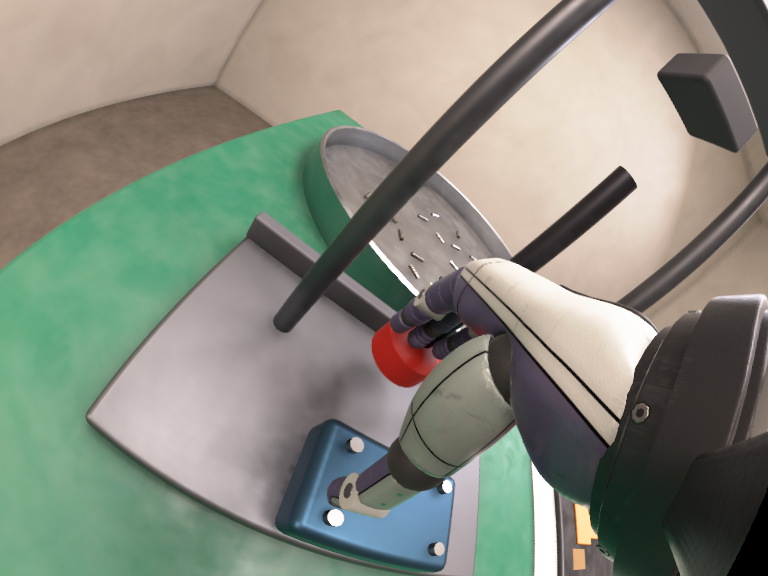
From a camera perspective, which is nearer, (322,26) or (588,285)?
(322,26)

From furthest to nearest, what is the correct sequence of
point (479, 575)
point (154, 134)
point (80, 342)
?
point (154, 134) → point (479, 575) → point (80, 342)

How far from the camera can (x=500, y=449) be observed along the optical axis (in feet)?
1.15

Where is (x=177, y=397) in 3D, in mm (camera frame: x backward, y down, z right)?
(-155, 66, -125)

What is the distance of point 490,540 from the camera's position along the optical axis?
9.66 inches

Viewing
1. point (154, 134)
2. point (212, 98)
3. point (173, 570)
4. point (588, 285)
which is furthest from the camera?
point (588, 285)

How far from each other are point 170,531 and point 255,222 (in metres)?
0.24

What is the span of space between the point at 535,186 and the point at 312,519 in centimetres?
237.4

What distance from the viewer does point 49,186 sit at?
0.70 m

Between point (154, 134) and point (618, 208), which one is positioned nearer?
point (154, 134)

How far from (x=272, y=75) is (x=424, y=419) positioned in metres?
2.54

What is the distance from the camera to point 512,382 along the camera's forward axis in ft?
0.23

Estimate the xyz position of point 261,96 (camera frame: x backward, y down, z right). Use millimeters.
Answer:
(-1972, -1456, -931)

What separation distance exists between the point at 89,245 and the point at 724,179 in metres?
3.57

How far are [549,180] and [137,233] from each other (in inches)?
93.59

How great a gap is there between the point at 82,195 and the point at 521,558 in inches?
63.76

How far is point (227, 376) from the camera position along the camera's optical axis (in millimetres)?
186

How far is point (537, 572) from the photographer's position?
0.24 metres

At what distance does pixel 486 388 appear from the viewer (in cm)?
7.5

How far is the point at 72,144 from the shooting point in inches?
33.04

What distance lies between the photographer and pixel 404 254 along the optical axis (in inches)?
18.65

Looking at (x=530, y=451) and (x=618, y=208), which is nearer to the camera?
(x=530, y=451)

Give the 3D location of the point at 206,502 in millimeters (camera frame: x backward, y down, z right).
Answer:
(-129, 120, -100)
